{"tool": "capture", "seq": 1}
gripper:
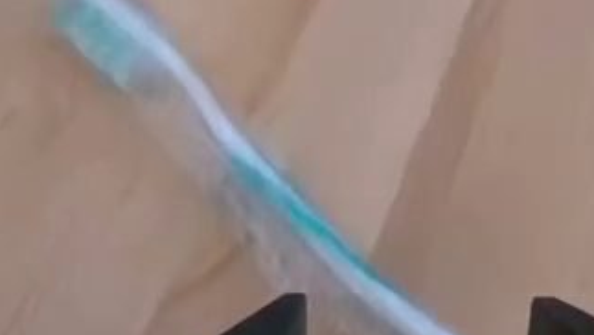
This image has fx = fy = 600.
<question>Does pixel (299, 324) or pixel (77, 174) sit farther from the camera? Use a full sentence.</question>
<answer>Of the two, pixel (299, 324) and pixel (77, 174), the farther is pixel (77, 174).</answer>
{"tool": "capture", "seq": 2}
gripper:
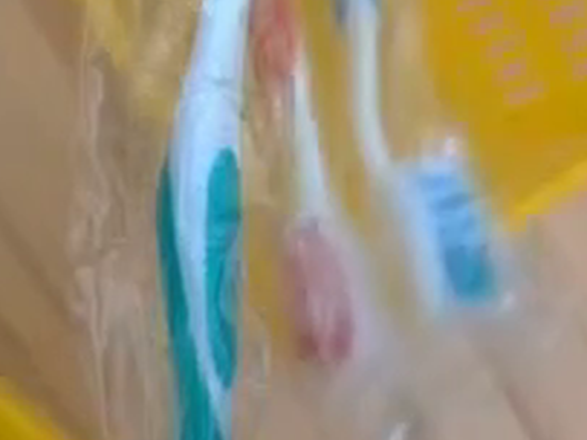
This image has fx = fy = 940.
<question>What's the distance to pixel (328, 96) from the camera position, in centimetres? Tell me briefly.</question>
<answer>Measured from the camera, pixel (328, 96) is 21.0cm away.</answer>
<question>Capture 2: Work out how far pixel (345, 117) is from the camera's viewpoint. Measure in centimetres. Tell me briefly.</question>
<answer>Pixel (345, 117) lies at roughly 20.9cm from the camera.</answer>
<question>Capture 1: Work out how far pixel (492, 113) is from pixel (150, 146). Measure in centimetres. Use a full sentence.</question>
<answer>The vector from pixel (492, 113) to pixel (150, 146) has a length of 10.1cm.</answer>
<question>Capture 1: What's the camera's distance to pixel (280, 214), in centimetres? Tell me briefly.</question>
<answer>The range from the camera to pixel (280, 214) is 16.5cm.</answer>
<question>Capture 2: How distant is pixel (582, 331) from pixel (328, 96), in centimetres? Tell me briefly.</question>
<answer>Pixel (328, 96) and pixel (582, 331) sit about 12.0cm from each other.</answer>
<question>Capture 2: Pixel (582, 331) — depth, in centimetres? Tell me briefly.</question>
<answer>The scene depth at pixel (582, 331) is 28.4cm.</answer>
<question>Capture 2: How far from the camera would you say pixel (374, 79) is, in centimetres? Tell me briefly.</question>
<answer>In camera coordinates, pixel (374, 79) has a depth of 21.4cm.</answer>
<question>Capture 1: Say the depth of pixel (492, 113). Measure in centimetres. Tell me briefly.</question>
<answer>Pixel (492, 113) appears at a camera distance of 18.0cm.</answer>
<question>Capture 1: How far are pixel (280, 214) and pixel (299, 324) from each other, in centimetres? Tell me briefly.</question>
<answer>Measured point to point, pixel (280, 214) and pixel (299, 324) are 7.1cm apart.</answer>
